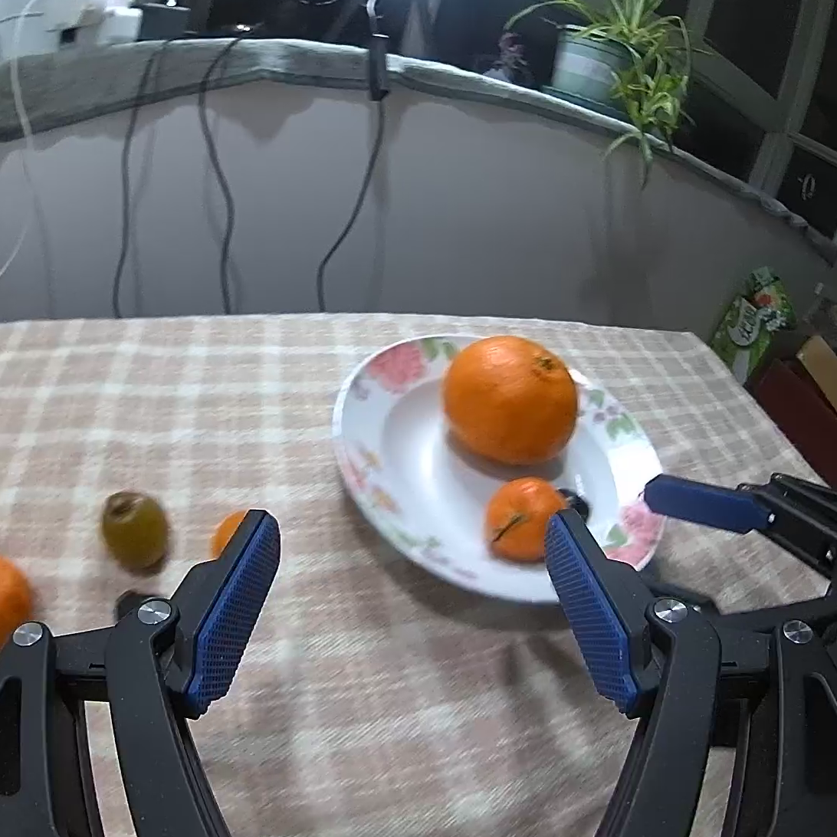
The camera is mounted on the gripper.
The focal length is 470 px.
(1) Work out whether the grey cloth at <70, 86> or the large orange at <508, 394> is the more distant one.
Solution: The grey cloth.
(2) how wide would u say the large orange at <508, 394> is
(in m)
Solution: Maybe 0.069 meters.
